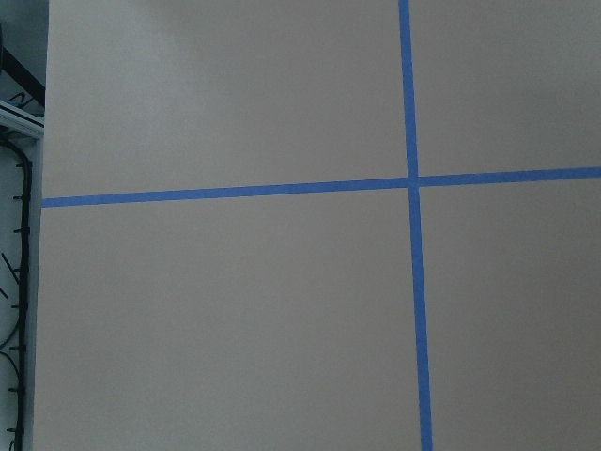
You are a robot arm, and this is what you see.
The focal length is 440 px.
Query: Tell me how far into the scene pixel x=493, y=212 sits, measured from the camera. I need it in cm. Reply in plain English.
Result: Somewhere near 39.9 cm.
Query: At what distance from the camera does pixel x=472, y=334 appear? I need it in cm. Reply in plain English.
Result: The camera is 39.3 cm from pixel x=472, y=334.
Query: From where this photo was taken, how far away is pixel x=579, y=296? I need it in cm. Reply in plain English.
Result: The depth is 38.2 cm.
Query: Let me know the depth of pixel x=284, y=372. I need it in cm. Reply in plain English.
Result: Approximately 41.4 cm.
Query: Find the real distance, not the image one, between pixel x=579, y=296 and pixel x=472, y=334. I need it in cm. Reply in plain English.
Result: Approximately 9.7 cm.
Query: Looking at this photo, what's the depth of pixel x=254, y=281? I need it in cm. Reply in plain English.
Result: The depth is 42.6 cm.
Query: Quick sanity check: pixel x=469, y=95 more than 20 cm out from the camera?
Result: Yes
